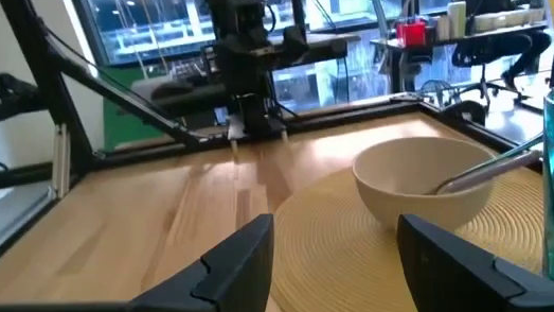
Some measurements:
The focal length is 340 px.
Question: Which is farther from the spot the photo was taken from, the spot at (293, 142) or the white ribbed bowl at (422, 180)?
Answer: the spot at (293, 142)

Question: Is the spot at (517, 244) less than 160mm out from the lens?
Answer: no

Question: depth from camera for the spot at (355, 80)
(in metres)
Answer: About 3.412m from the camera.

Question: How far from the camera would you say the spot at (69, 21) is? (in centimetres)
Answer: Depth: 299.9cm.

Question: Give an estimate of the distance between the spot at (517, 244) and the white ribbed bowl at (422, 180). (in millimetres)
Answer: Around 127mm, point to point.

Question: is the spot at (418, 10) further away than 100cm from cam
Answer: yes

